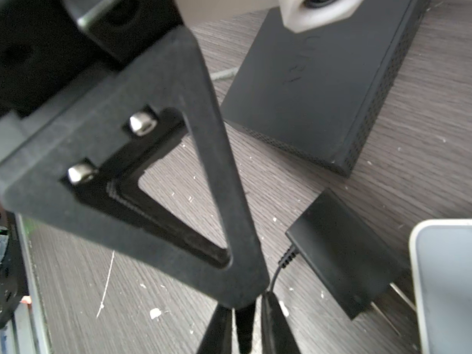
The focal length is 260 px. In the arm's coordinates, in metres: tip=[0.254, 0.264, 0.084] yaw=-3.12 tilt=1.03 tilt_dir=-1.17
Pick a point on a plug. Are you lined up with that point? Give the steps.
Plug: at (245, 330)
Where the gripper would land if lowered straight down: (309, 296)
Offset right in the picture ≈ 0.001 m
Offset up in the picture ≈ -0.008 m
Picture right, in the arm's axes = (cos(yaw), sin(yaw)) = (cos(-3.12), sin(-3.12)) = (-1.000, -0.022)
Picture up, in the arm's axes = (-sin(yaw), cos(yaw)) = (0.022, -1.000)
Move = offset right × picture right + offset up × picture up = 0.001 × (-1.000, -0.022) + (-0.008) × (0.022, -1.000) = (-0.001, 0.008) m
New position = tip + move = (0.254, 0.264) + (-0.001, 0.008) = (0.253, 0.272) m
Length of the move = √((-0.001)² + 0.008²) = 0.008 m
Lined up (within 0.02 m)? 0.008 < 0.02, so yes
